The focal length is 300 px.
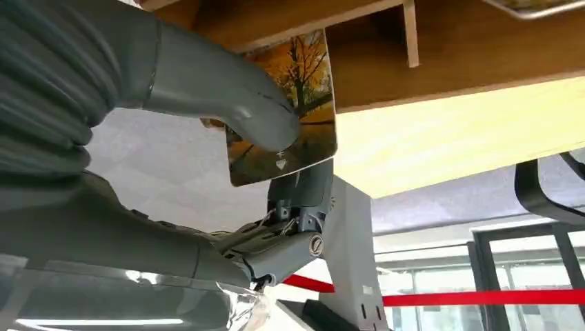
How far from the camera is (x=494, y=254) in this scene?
2.61 m

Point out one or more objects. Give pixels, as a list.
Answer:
- card [317, 117]
